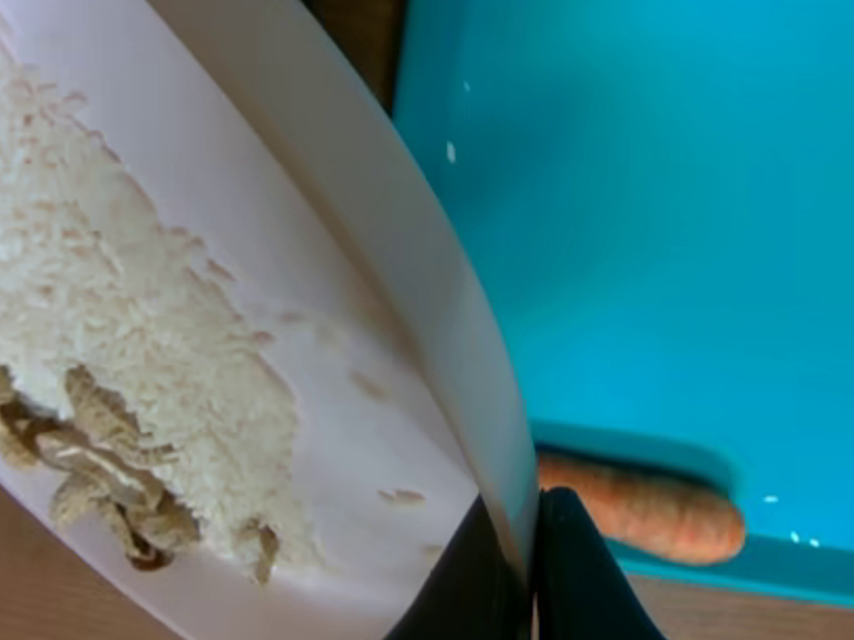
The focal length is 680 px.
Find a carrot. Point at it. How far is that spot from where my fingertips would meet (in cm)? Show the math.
Where the fingertips would meet: pixel (523, 516), depth ~ 9.5 cm
Carrot: pixel (655, 513), depth ~ 24.1 cm
Ahead = object depth - fingertip depth = 24.1 - 9.5 = 14.6 cm
Right of the fingertips ~ 4.5 cm
Down from the fingertips ~ 5.1 cm
Total distance = sqrt(ahead**2 + right**2 + down**2) = sqrt(14.6**2 + 4.5**2 + 5.1**2) = 16.1 cm
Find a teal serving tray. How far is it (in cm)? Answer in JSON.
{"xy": [800, 122], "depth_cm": 20.4}
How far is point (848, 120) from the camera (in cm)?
20.4
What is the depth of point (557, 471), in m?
0.244
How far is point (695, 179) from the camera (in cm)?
21.2
